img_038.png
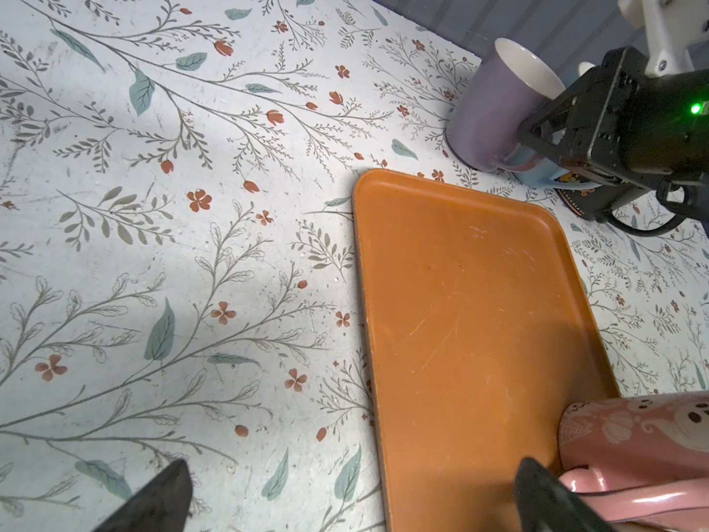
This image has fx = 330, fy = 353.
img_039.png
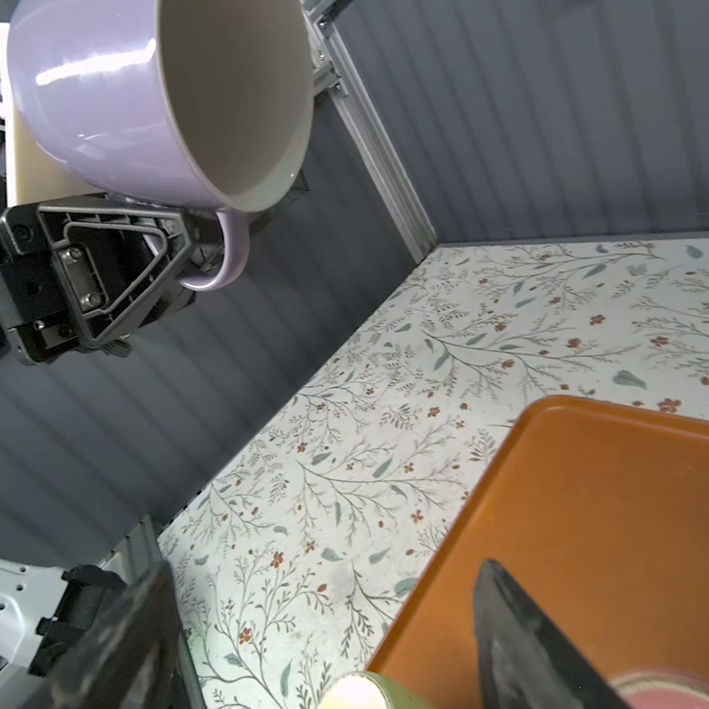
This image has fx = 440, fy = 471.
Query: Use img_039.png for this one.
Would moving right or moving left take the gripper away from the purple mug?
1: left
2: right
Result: 2
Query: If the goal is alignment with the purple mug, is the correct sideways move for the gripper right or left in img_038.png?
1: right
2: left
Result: 1
